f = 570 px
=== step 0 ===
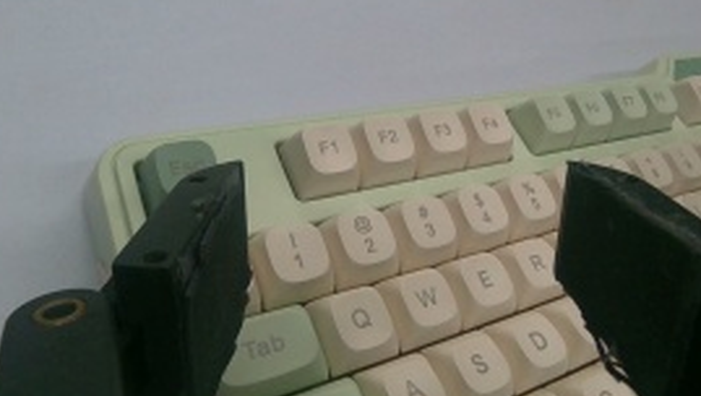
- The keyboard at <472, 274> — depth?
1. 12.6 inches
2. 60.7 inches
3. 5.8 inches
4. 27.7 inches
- 3.
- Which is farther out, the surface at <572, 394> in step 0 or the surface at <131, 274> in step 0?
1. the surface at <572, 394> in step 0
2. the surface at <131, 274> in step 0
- 1.
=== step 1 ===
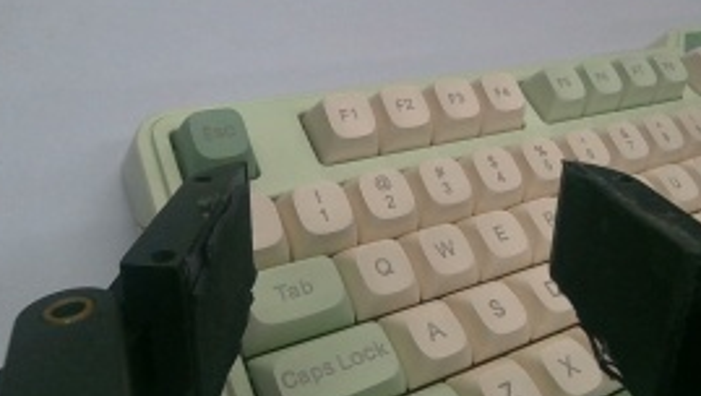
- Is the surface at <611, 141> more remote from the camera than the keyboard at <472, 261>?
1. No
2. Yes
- 2.
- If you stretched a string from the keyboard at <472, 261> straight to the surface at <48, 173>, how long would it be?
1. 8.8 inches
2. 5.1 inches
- 2.
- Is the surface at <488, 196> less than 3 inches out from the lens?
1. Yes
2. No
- 2.
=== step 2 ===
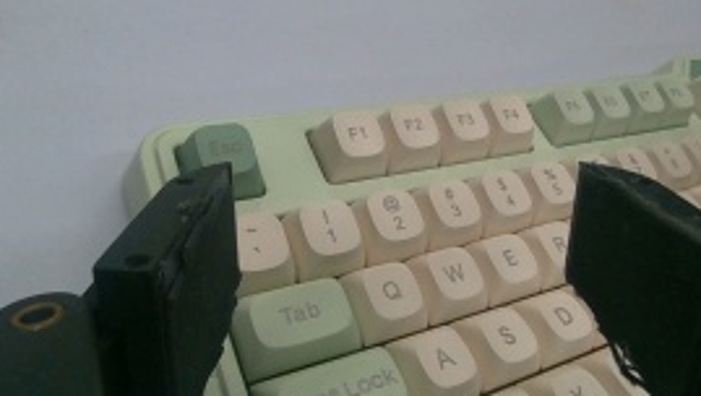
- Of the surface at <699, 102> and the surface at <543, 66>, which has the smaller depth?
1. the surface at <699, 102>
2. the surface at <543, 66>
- 1.
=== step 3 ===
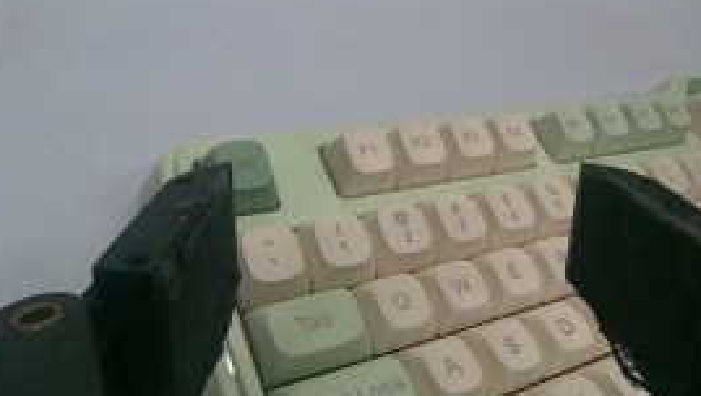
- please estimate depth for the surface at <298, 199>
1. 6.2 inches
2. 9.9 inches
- 1.
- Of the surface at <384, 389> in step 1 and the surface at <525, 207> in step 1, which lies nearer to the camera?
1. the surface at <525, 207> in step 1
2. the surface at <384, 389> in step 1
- 2.
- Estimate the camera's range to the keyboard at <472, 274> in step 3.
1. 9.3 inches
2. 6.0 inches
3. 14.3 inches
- 2.
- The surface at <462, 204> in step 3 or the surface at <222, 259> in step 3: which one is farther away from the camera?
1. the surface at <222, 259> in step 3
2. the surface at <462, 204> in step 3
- 2.
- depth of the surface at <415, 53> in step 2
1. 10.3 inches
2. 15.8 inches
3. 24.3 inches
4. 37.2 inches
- 1.
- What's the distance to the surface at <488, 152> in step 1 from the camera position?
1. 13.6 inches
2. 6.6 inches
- 2.
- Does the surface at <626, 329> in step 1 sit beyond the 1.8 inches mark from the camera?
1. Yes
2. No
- 1.
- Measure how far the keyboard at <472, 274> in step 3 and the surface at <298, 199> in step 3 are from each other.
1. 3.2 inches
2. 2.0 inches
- 2.
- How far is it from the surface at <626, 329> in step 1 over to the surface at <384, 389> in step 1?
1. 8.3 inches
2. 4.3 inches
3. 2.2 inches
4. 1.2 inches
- 3.
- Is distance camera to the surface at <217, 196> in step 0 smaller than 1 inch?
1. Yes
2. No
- 2.
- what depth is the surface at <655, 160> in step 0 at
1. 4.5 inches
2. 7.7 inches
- 2.
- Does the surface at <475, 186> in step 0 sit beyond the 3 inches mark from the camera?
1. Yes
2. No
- 1.
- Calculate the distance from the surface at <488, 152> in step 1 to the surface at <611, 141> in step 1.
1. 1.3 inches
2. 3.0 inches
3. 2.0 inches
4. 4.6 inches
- 3.
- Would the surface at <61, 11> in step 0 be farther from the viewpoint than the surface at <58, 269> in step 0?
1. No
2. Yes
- 2.
